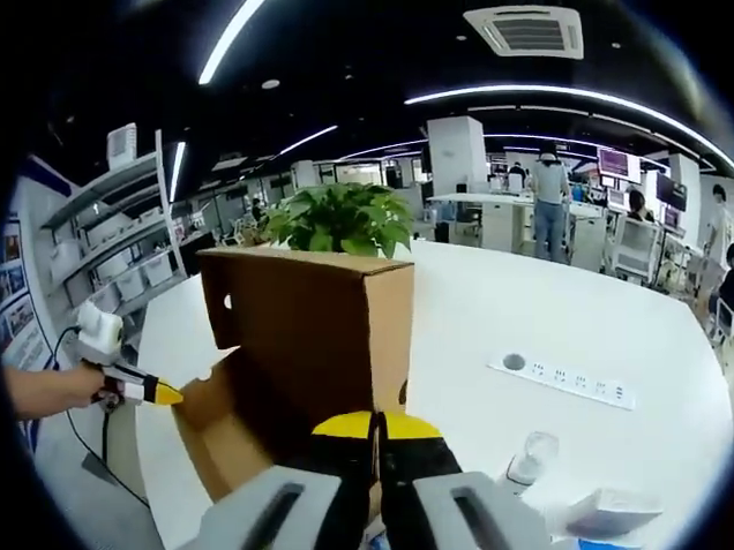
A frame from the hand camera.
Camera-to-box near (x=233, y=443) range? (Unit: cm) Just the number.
25.2

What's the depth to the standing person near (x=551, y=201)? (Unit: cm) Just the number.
183.1

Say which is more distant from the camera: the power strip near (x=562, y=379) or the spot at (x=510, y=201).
spot at (x=510, y=201)

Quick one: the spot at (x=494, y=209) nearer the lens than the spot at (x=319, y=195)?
No.

